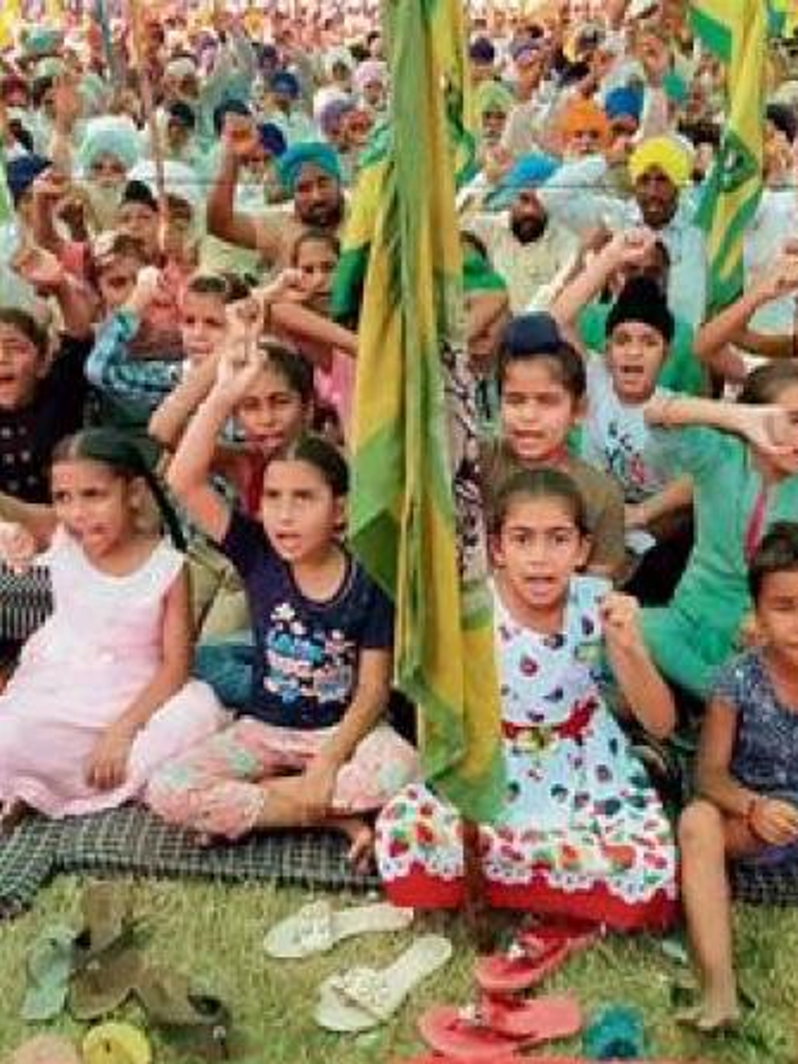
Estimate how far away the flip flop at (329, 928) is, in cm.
295.7
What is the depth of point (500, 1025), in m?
2.62
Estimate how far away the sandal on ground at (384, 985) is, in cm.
274.6
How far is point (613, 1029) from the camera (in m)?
2.60
